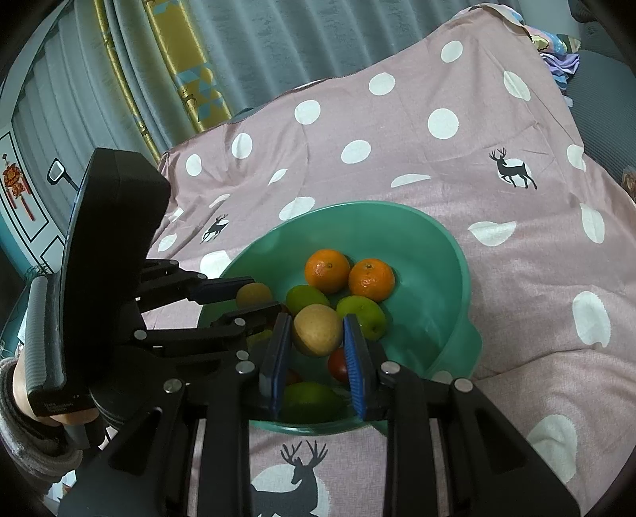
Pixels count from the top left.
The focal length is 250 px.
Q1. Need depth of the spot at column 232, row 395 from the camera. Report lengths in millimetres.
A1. ~62mm.

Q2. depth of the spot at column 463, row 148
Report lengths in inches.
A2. ~14.7in.

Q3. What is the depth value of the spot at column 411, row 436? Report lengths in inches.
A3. ~1.8in.

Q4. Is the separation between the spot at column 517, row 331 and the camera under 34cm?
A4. Yes.

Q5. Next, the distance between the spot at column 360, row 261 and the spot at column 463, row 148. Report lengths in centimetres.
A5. ~34.9cm.

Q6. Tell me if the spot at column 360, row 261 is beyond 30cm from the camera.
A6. No.

